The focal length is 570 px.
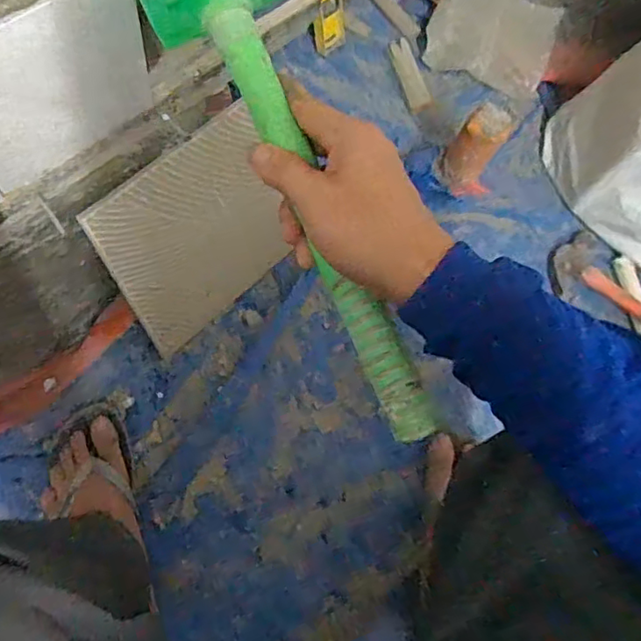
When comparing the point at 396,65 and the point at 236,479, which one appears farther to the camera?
the point at 396,65

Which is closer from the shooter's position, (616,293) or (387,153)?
(387,153)

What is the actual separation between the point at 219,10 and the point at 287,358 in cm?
55.5

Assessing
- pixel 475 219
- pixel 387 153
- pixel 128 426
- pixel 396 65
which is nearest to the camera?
pixel 387 153

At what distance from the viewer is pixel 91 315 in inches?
28.77

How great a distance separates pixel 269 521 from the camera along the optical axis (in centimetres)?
77.9

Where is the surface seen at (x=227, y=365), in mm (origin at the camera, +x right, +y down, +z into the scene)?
(-137, 60, 817)

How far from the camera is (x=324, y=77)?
102.1 cm

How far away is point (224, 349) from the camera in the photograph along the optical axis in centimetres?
82.0

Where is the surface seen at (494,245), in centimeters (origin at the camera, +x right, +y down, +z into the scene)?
(27.3, -12.7, 95.8)

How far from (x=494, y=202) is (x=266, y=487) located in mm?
583

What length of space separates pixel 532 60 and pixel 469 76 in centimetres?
10.6

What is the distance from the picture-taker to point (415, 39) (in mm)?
1070

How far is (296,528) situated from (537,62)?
875mm

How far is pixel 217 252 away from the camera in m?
0.764

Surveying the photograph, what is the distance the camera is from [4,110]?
35.8 centimetres

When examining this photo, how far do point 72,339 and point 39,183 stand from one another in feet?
1.060

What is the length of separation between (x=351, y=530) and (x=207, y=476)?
0.196 meters

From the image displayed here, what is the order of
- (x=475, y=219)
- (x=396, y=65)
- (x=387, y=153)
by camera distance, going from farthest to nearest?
(x=396, y=65)
(x=475, y=219)
(x=387, y=153)

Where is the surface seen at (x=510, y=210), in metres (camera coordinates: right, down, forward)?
(0.309, -0.189, 0.985)

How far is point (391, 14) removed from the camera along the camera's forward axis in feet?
3.584

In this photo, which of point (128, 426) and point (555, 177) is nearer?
point (128, 426)

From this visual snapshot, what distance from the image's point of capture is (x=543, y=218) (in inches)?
38.85
